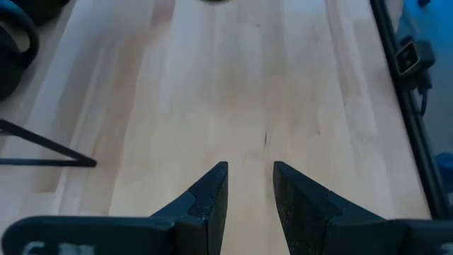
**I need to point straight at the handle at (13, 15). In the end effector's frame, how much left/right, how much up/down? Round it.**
Left by 21 centimetres, then up by 8 centimetres.

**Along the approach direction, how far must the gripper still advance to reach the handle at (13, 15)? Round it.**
13 centimetres.

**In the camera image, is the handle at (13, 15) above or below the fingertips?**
Above.

